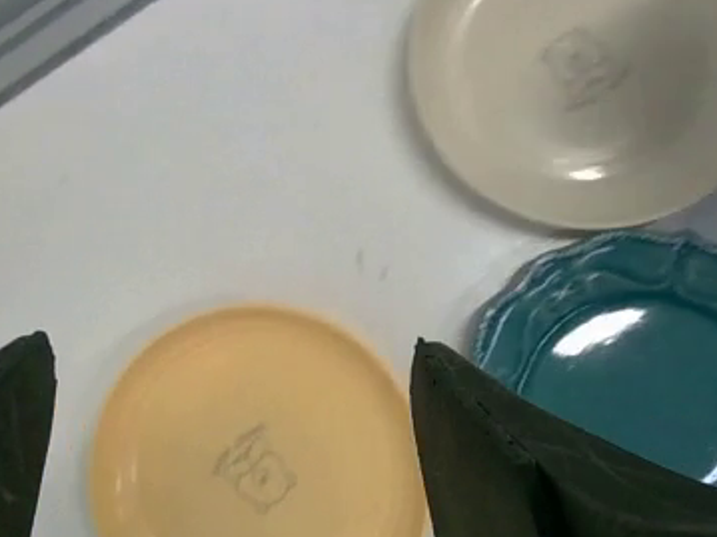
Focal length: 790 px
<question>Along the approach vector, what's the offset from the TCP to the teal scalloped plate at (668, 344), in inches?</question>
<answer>6.1 inches</answer>
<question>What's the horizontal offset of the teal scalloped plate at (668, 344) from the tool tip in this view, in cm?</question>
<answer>right by 22.4 centimetres</answer>
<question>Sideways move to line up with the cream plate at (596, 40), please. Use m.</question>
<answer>right by 0.196 metres</answer>
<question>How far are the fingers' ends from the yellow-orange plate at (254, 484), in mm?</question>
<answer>329 millimetres</answer>
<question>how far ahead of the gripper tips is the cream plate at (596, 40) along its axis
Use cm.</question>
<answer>30.4 centimetres</answer>
